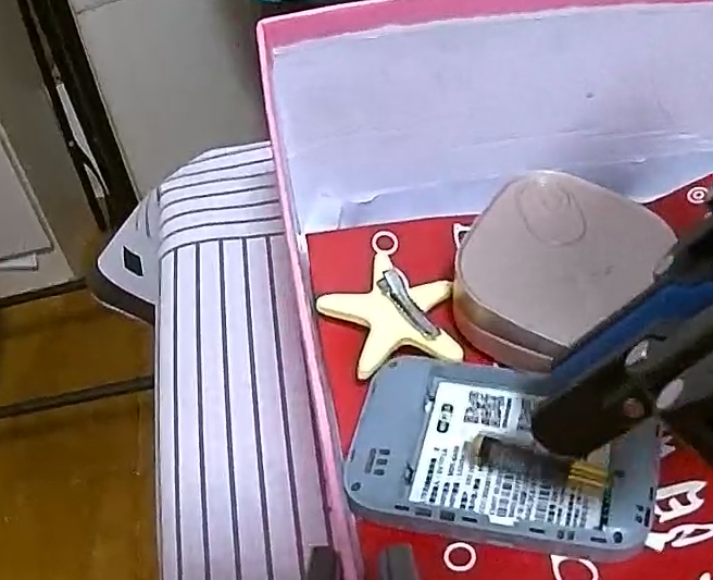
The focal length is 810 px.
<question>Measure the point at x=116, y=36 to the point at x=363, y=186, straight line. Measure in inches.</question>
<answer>29.3 in</answer>
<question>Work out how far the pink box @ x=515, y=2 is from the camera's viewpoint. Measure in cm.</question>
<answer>28.0 cm</answer>
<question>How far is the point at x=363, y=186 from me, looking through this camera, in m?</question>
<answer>0.324 m</answer>
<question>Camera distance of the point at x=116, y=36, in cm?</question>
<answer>94.7 cm</answer>
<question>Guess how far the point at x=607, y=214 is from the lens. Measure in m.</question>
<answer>0.292 m</answer>
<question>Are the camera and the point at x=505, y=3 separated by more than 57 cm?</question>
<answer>No</answer>
